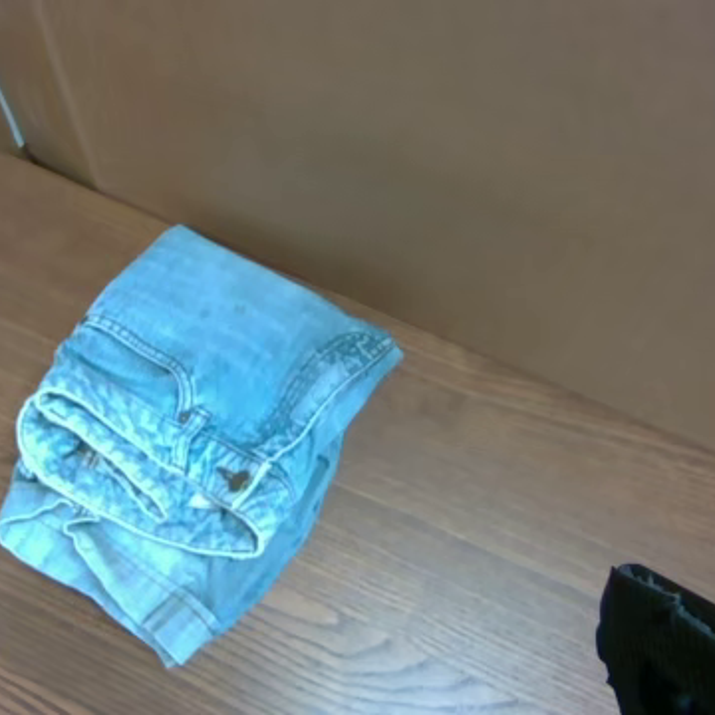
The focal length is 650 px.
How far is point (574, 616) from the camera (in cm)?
47.3
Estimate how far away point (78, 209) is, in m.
0.610
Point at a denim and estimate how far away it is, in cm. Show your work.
Location: (213, 376)
Opposite edges: (90, 596), (281, 277)
Apparent size = √((281 − 90)² + (596 − 277)²) = 372 px
Real size ≈ 27.5 cm
Depth = focal length × real size ÷ apparent size = 650 × 27.5 ÷ 372 = 48.1 cm
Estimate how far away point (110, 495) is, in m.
0.431
